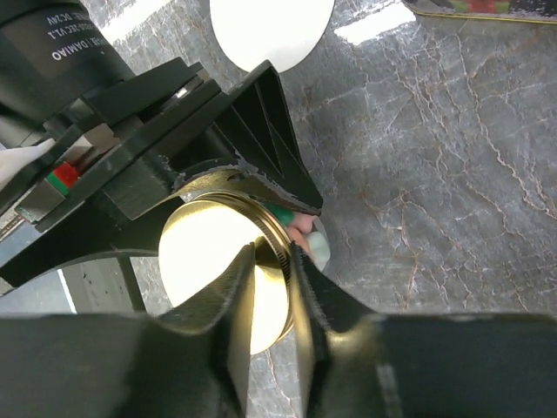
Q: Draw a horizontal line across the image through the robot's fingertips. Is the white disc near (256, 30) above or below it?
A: above
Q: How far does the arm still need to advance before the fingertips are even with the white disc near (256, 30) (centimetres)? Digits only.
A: 12.3
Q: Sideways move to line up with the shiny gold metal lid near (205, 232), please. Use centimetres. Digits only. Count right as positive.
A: -3.2
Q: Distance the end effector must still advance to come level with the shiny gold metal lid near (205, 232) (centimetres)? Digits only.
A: 1.6
